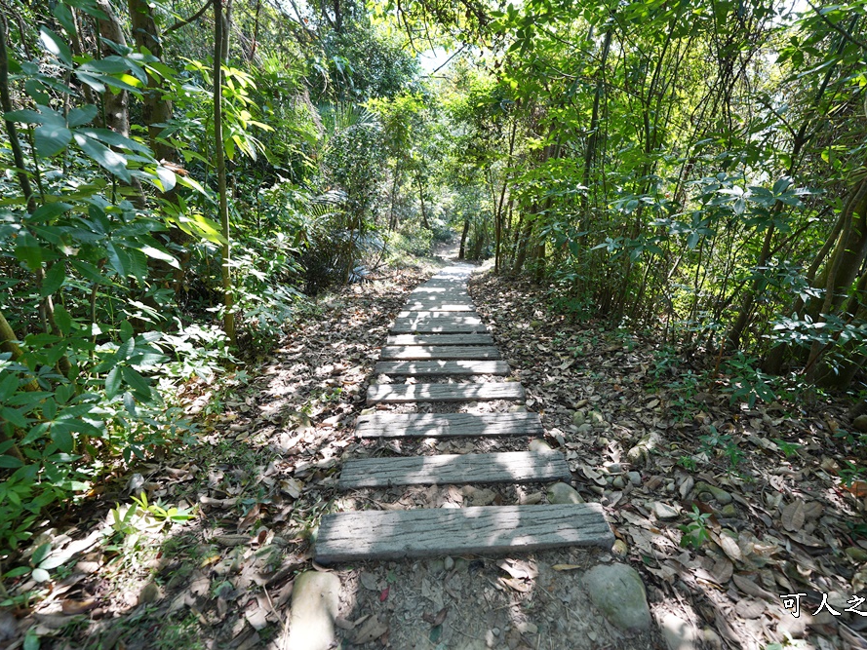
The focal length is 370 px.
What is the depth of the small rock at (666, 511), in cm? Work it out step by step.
Opposite edges: (649, 503), (679, 514)
Physical size ≈ 16.5 cm
Apparent size = √((679 − 649)² + (514 − 503)²) = 32 px
Distance = focal length × physical size ÷ apparent size = 370 × 16.5 ÷ 32 = 190.8 cm
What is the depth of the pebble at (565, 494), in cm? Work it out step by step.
Opposite edges: (547, 498), (583, 498)
Physical size ≈ 19.5 cm
Apparent size = 583 − 547 = 36 px
Distance = focal length × physical size ÷ apparent size = 370 × 19.5 ÷ 36 = 200.4 cm
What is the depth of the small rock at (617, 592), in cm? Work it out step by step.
Opposite edges: (585, 588), (645, 588)
Physical size ≈ 24.4 cm
Apparent size = 645 − 585 = 60 px
Distance = focal length × physical size ÷ apparent size = 370 × 24.4 ÷ 60 = 150.5 cm
